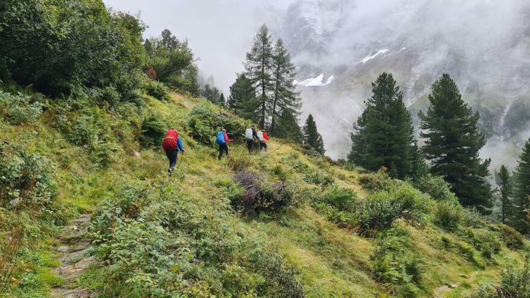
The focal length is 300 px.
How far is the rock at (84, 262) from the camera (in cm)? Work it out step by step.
Edge pixels: (73, 266), (94, 259)
Physical size ≈ 30.7 cm
Apparent size = sqrt((94 - 73)^2 + (266 - 259)^2) = 22 px
Depth = focal length * physical size / apparent size = 300 * 30.7 / 22 = 418.6 cm
